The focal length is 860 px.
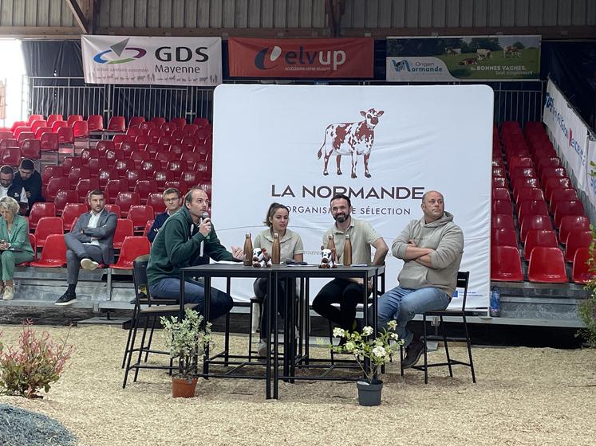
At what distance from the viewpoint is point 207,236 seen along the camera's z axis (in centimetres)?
625

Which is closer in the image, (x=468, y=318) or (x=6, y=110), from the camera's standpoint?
(x=468, y=318)

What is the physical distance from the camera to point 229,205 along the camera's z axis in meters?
8.09

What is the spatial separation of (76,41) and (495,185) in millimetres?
10229

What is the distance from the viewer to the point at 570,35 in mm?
15008

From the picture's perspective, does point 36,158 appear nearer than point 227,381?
No

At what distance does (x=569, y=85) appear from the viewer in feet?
52.2

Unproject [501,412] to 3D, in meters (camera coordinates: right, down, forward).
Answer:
(1.16, 1.08, 4.87)

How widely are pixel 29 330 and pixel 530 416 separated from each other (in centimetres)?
280

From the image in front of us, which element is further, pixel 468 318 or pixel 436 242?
pixel 468 318

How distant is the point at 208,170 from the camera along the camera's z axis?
45.4ft

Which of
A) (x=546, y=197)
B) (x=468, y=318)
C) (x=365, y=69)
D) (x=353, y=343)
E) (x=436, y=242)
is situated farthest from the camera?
(x=365, y=69)

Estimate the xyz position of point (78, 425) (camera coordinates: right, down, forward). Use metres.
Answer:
(-1.07, 0.99, 4.19)

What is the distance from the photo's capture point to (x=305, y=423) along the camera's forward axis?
4.48 metres

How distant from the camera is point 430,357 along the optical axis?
7305 mm

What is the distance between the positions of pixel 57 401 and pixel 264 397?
1296 mm

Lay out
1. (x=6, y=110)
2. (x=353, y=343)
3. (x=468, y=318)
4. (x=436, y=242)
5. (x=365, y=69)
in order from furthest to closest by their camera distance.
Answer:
(x=6, y=110), (x=365, y=69), (x=468, y=318), (x=436, y=242), (x=353, y=343)

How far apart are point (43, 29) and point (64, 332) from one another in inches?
393

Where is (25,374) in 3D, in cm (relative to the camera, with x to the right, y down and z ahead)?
(-148, 82, 464)

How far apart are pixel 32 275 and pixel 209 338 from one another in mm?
4554

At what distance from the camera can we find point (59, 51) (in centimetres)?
1831

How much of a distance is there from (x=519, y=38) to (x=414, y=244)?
32.0ft

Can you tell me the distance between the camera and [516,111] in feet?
52.6
